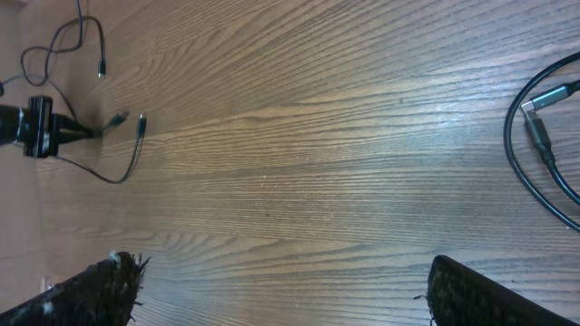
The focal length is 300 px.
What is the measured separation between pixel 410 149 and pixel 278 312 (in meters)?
0.26

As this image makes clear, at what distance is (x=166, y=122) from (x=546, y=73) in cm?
45.6

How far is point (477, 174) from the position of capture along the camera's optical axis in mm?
254

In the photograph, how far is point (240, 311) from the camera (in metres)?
0.41

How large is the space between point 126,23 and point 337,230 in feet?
1.60

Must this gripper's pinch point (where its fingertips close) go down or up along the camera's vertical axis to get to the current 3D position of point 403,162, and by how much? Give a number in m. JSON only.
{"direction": "up", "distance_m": 0.034}

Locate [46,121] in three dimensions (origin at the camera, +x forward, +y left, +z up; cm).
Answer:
(46.6, 38.5, 6.4)

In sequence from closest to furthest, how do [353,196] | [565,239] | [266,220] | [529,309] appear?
1. [529,309]
2. [565,239]
3. [353,196]
4. [266,220]

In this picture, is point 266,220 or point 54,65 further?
point 54,65

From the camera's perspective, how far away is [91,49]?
564 millimetres

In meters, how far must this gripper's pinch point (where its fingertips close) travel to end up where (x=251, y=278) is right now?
0.33

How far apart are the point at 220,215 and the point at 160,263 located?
0.17 meters

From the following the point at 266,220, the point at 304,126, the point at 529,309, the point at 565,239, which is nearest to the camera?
the point at 529,309

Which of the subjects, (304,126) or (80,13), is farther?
(80,13)

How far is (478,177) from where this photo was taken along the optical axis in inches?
9.97

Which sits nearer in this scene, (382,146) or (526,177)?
(526,177)

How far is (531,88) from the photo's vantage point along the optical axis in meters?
0.23

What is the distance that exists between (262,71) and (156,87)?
0.688 ft

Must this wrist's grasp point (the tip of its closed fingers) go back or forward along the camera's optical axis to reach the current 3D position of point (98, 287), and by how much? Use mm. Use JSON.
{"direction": "back", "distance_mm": 22}

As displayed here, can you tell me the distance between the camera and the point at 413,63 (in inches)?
10.78

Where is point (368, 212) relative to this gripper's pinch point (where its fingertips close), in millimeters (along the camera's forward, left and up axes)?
(210, -84, -18)

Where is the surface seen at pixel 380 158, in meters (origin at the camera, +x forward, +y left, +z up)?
(0.295, -0.093, 0.003)

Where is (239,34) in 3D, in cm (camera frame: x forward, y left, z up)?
(37.6, 6.1, 16.3)

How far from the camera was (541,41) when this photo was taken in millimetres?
226

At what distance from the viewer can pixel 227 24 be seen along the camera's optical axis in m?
0.39

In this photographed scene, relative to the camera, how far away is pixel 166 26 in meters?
0.45

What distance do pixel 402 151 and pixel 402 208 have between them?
56mm
